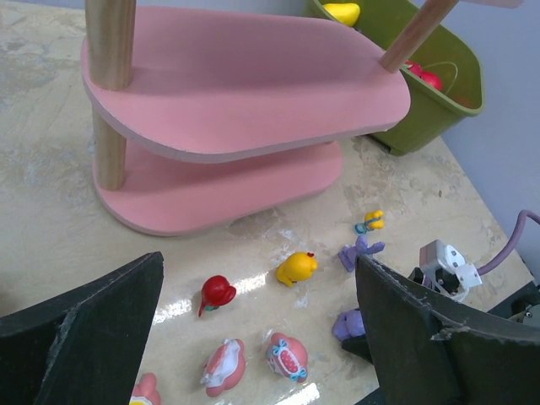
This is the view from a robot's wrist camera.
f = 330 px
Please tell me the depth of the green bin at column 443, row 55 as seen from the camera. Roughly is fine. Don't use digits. seven hundred thirty-one millimetres
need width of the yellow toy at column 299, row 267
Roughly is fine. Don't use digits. thirty-four millimetres
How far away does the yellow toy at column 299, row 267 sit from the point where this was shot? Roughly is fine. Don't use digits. four hundred eighteen millimetres
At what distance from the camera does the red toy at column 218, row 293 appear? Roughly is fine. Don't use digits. three hundred sixty-three millimetres
